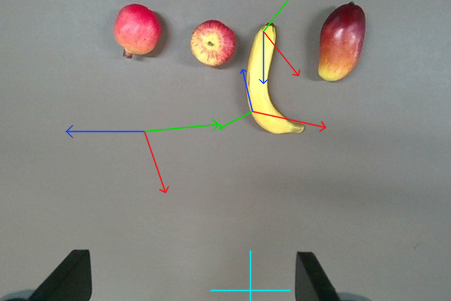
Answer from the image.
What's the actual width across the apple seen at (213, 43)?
Around 0.072 m
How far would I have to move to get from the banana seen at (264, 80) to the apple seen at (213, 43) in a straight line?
Around 0.106 m
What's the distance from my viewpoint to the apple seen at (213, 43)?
Around 0.548 m
